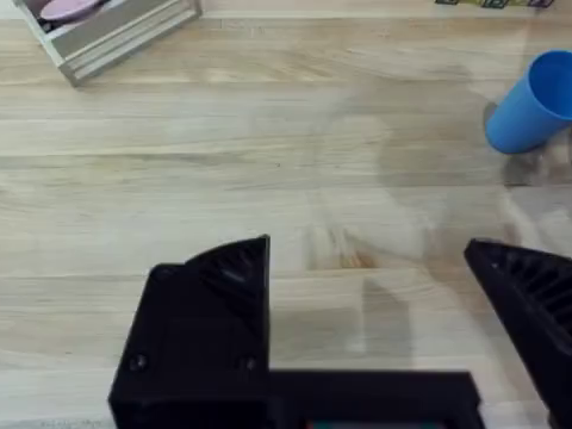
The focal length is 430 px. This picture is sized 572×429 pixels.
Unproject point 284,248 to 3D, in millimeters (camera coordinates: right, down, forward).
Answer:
(-2, 37, 470)

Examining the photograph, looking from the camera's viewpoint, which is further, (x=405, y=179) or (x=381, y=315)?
(x=405, y=179)

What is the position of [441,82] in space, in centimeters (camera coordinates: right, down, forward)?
(19.1, -16.2, 54.1)

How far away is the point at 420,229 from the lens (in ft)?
1.59

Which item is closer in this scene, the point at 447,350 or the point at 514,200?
the point at 447,350

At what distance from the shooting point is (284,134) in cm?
51.0

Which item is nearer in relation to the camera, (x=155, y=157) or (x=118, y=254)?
(x=118, y=254)

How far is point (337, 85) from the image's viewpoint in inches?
20.98

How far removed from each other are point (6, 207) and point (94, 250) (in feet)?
0.37

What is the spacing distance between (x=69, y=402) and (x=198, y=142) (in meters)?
0.30

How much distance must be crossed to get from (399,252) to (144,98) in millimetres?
346

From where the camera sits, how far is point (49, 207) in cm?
47.0

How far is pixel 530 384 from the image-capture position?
17.43 inches

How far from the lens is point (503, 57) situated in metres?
0.56

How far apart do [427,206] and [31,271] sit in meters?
0.43

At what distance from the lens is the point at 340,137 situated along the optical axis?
51.2cm

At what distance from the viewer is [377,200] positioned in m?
0.49

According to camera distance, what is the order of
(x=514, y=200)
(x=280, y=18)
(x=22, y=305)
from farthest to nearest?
(x=280, y=18) → (x=514, y=200) → (x=22, y=305)

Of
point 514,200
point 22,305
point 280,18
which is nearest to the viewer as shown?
point 22,305

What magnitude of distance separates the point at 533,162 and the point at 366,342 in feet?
0.95

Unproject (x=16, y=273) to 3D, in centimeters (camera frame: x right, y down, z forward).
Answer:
(-28.4, 6.2, 44.7)

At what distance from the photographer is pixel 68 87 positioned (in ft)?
1.69

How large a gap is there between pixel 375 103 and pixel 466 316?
0.26 m
